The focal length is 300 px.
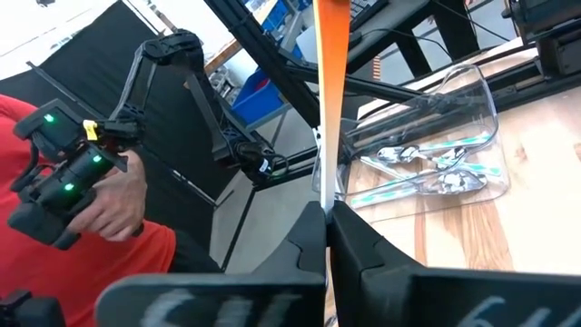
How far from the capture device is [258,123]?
98.49 inches

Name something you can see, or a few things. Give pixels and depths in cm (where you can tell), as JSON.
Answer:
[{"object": "orange handle", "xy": [329, 82], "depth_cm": 9.1}, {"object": "controller", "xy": [55, 173]}, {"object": "red sleeve", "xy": [82, 254]}]

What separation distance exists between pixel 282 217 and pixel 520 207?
5.631ft

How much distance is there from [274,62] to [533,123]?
1.264 ft

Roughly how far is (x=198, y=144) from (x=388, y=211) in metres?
2.463

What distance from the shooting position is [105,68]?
219.1 centimetres

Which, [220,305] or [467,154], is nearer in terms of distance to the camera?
[220,305]

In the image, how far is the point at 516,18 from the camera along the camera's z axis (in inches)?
14.27

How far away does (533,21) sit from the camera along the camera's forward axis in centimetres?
35.6

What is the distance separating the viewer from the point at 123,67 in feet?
7.457

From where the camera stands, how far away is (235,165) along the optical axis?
0.716 m

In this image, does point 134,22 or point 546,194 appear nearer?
point 546,194

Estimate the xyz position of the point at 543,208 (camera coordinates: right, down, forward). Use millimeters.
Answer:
(281, 48, 329)

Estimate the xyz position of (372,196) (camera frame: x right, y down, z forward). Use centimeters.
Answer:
(13.3, 5.3, 50.3)

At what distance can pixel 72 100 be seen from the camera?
2004 mm

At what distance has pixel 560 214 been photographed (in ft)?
1.032

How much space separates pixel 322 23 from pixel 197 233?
8.447 feet

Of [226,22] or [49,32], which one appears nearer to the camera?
[226,22]
